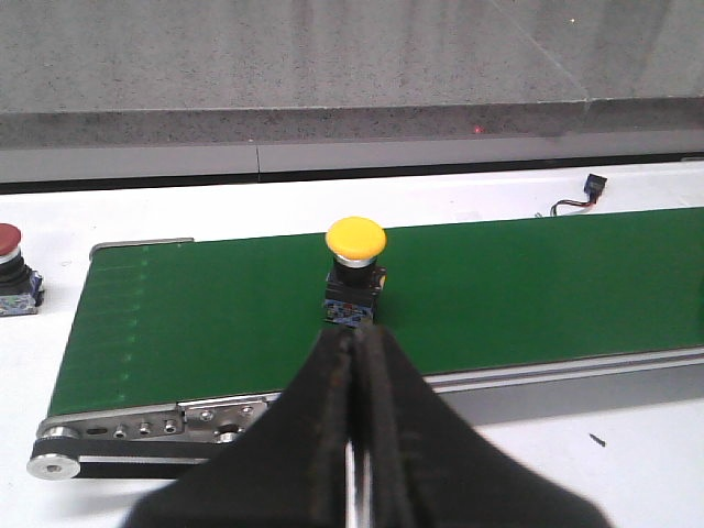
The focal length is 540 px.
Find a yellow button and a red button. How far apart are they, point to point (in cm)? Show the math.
Yellow button: at (355, 237), depth ≈ 33.4 cm
Red button: at (11, 235), depth ≈ 42.4 cm
Difference in the image plane ≈ 26.8 cm
Depth difference = 42.4 − 33.4 = 9.0 cm
Total distance = √(difference in the image plane² + depth difference²) = √(26.8² + 9.0²) = 28.3 cm
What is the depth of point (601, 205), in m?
0.616
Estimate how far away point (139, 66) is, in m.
0.611
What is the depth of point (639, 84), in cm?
64.9
